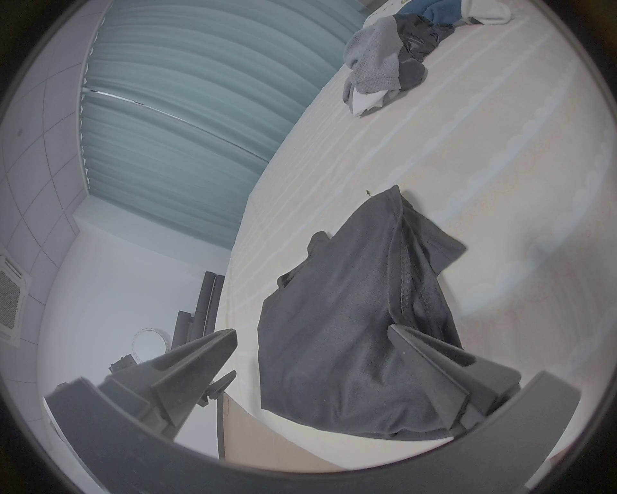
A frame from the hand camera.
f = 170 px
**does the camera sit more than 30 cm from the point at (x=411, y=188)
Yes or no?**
No.

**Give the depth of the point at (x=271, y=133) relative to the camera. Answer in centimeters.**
127.5 cm.

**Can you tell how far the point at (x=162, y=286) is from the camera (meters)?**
1.744 m.

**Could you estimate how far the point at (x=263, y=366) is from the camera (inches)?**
9.5 in.

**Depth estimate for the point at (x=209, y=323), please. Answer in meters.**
1.828 m.

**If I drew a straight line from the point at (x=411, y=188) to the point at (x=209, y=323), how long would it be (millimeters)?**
2404 mm.

